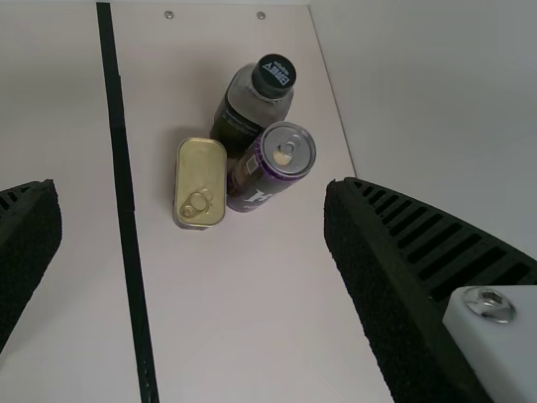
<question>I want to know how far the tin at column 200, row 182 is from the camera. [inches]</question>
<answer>The depth is 17.1 in.</answer>
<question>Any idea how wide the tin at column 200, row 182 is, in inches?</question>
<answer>2.2 in, roughly.</answer>
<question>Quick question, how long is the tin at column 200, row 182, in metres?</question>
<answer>Around 0.103 m, longest side.</answer>
